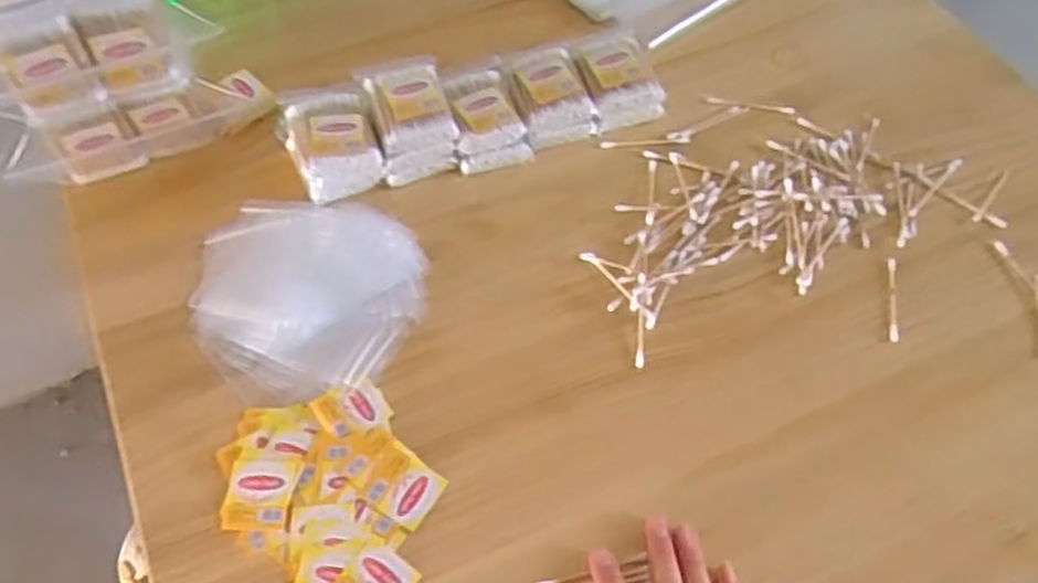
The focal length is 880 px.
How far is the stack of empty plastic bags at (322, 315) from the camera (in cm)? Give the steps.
Opposite edges: (188, 301), (426, 301)
Real size: about 17.0 cm
Apparent size = 426 - 188 = 238 px
Distance = focal length * real size / apparent size = 880 * 17.0 / 238 = 62.9 cm
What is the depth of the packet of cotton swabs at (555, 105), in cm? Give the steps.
Opposite edges: (533, 49), (567, 143)
Real size: about 8.2 cm
Apparent size = sqrt((567 - 533)^2 + (143 - 49)^2) = 100 px
Distance = focal length * real size / apparent size = 880 * 8.2 / 100 = 72.2 cm
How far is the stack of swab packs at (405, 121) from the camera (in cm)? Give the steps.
Opposite edges: (394, 61), (429, 176)
Real size: about 9.5 cm
Apparent size = sqrt((429 - 394)^2 + (176 - 61)^2) = 120 px
Distance = focal length * real size / apparent size = 880 * 9.5 / 120 = 69.7 cm
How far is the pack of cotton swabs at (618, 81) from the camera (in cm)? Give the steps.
Opposite edges: (604, 34), (636, 125)
Real size: about 8.0 cm
Apparent size = sqrt((636 - 604)^2 + (125 - 34)^2) = 96 px
Distance = focal length * real size / apparent size = 880 * 8.0 / 96 = 73.3 cm
